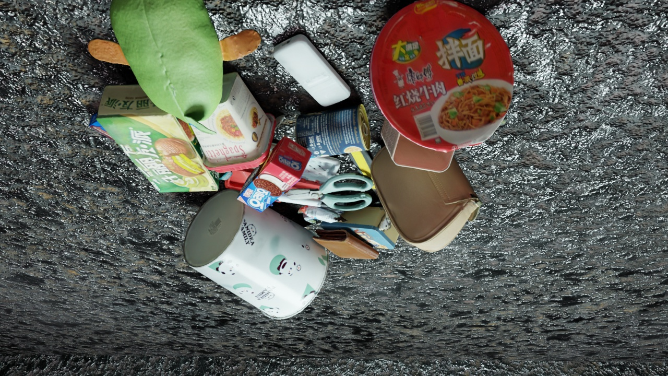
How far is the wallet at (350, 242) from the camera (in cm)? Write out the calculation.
Opposite edges: (313, 237), (378, 256)
True span across the line of sight ≈ 15.0 cm
Apparent span = sqrt((378 - 313)^2 + (256 - 237)^2) = 68 px
Focal length ≈ 480 px
Distance from the camera = focal length * true span / apparent span = 480 * 15.0 / 68 = 105.9 cm
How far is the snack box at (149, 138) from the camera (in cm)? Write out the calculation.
Opposite edges: (109, 85), (203, 191)
True span across the line of sight ≈ 23.4 cm
Apparent span = sqrt((203 - 109)^2 + (191 - 85)^2) = 142 px
Distance from the camera = focal length * true span / apparent span = 480 * 23.4 / 142 = 79.1 cm
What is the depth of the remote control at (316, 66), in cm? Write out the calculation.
Opposite edges: (284, 41), (340, 101)
True span across the line of sight ≈ 12.1 cm
Apparent span = sqrt((340 - 284)^2 + (101 - 41)^2) = 82 px
Distance from the camera = focal length * true span / apparent span = 480 * 12.1 / 82 = 70.8 cm
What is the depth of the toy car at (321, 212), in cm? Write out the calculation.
Opposite edges: (298, 212), (341, 212)
True span across the line of sight ≈ 9.3 cm
Apparent span = 341 - 298 = 43 px
Distance from the camera = focal length * true span / apparent span = 480 * 9.3 / 43 = 103.8 cm
